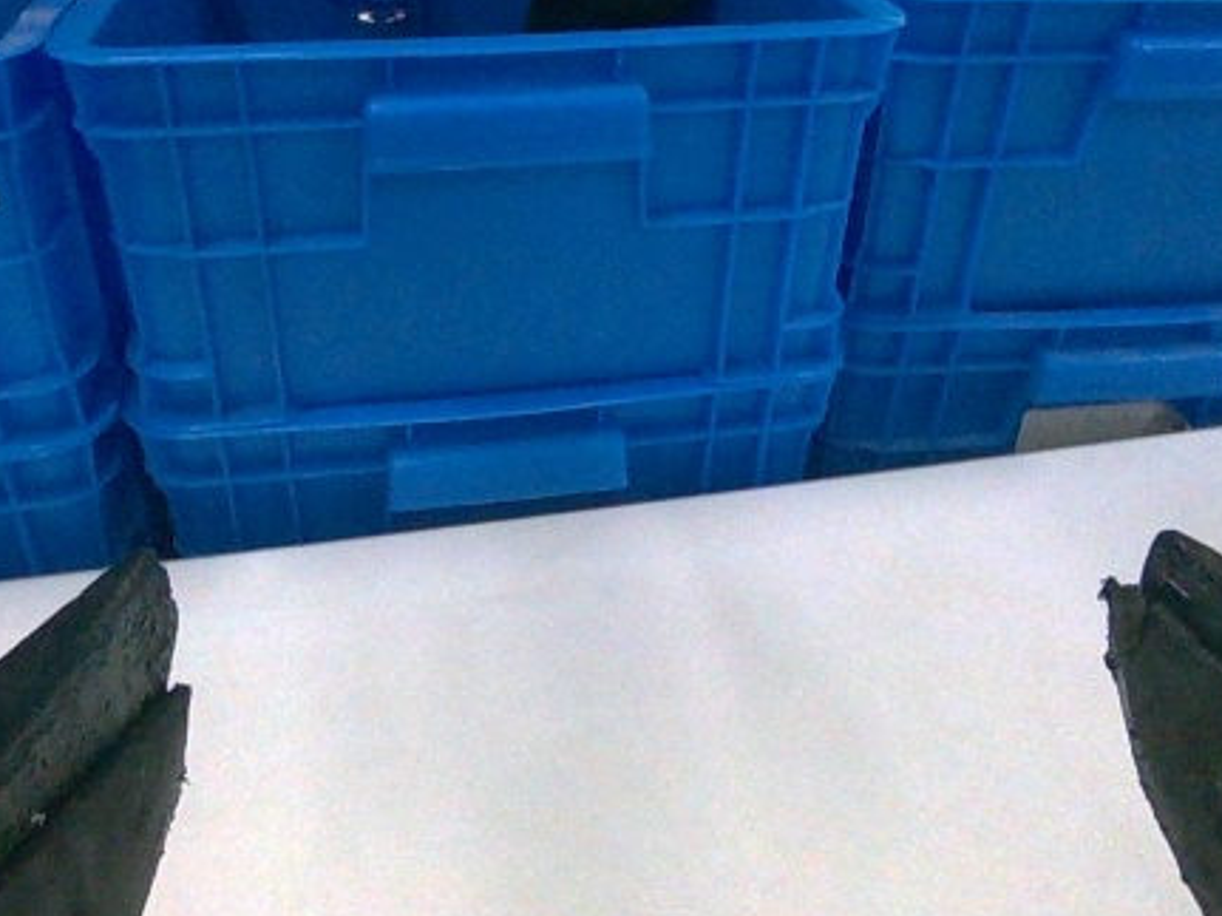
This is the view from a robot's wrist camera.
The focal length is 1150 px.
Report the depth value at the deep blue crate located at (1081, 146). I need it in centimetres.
50.9 centimetres, roughly.

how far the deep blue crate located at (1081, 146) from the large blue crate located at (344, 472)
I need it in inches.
Best guess: 13.9 inches.

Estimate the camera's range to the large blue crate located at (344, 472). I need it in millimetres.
Depth: 487 millimetres.

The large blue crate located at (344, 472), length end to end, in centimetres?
Around 28.8 centimetres long.

